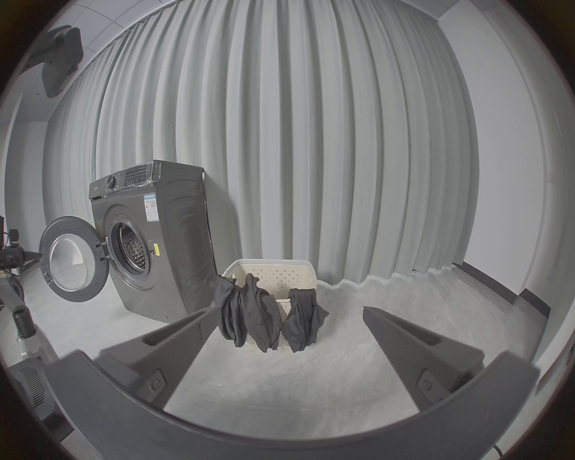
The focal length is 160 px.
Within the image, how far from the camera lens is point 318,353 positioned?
586 mm

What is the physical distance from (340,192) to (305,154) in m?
0.305

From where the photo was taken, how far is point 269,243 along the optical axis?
102.2 centimetres

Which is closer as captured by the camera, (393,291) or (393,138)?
(393,138)

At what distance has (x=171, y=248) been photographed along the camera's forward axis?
0.572 meters

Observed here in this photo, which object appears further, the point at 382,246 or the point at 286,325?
the point at 382,246

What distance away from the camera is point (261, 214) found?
1008 millimetres

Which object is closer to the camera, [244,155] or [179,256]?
[179,256]

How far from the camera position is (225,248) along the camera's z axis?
101.9 cm

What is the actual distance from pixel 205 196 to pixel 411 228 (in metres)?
1.458

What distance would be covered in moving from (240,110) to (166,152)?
24.07 inches

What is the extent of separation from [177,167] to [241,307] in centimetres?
66.3

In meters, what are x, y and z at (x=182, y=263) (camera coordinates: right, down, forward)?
(-0.496, 0.159, 0.642)

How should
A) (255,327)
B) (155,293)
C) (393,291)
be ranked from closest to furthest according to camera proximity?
1. (255,327)
2. (155,293)
3. (393,291)

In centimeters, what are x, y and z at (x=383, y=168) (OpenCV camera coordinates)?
(64.8, -41.3, 90.7)

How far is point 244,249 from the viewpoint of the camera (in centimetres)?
97.6

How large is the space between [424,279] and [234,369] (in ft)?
4.908

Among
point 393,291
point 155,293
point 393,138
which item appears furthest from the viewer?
point 393,291

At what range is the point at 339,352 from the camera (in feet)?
1.893

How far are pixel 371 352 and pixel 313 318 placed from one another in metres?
0.391

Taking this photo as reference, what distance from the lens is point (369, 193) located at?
0.891 metres

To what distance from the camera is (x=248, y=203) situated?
927 mm

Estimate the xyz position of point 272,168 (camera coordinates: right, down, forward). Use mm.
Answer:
(-87, -355, 866)
